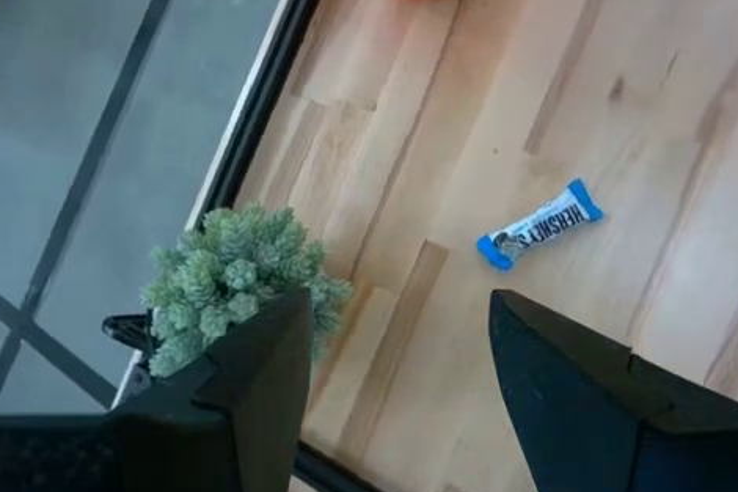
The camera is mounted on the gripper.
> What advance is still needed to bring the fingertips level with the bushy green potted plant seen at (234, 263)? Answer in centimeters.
about 20.8cm
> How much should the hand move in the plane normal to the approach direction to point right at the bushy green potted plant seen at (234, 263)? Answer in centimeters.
9.0cm to the left, then 8.4cm down
